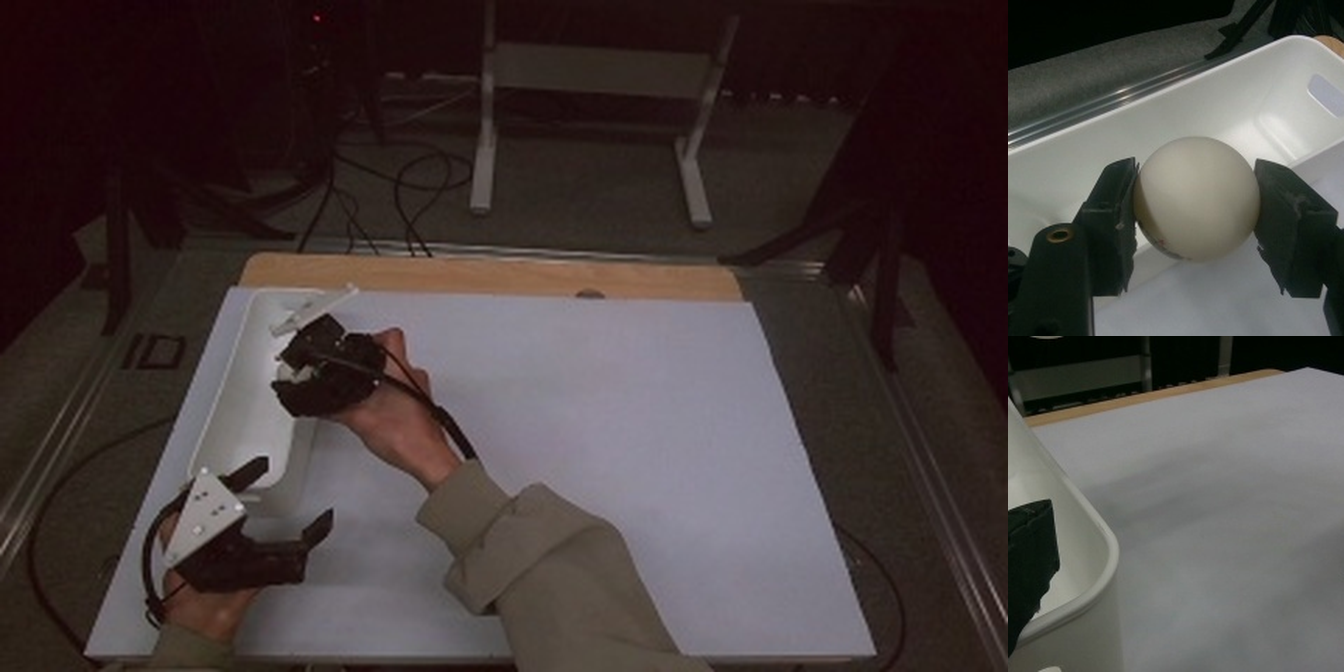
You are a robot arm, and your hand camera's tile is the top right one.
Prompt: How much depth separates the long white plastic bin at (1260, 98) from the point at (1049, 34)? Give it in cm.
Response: 75.1 centimetres.

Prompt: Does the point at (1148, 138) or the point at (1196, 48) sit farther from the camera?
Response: The point at (1196, 48).

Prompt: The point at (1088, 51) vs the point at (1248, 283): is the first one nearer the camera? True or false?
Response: False.

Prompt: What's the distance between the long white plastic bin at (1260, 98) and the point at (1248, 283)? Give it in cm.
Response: 17.1 centimetres.

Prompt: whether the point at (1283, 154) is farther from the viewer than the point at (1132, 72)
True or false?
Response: False.

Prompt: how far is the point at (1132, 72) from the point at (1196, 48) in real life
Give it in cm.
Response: 31.4 centimetres.

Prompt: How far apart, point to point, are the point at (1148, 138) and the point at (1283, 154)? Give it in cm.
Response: 13.9 centimetres.

